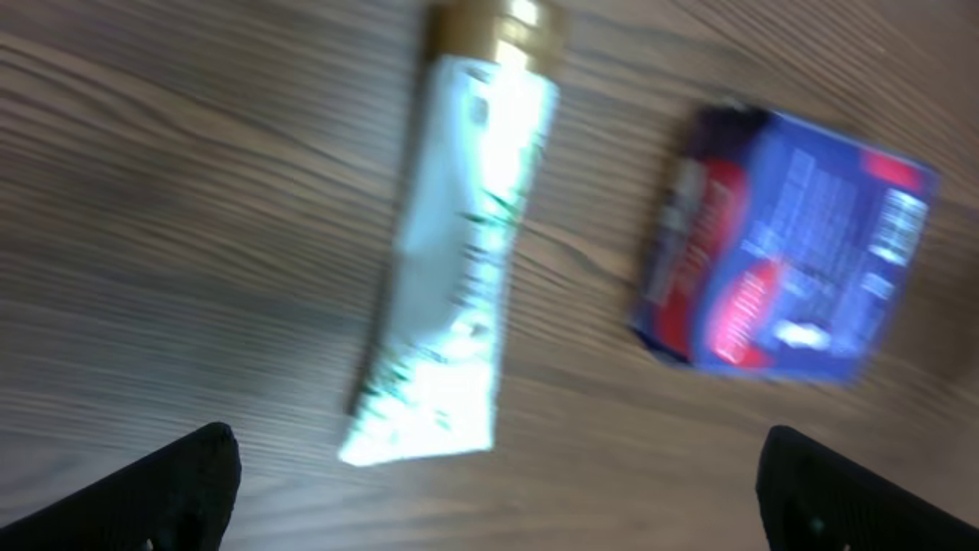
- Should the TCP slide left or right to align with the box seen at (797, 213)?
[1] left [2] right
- 2
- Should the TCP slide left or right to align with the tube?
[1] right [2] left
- 2
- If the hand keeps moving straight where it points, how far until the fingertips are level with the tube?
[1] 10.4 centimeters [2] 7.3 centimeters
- 1
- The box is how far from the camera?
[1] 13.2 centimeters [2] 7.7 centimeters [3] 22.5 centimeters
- 3
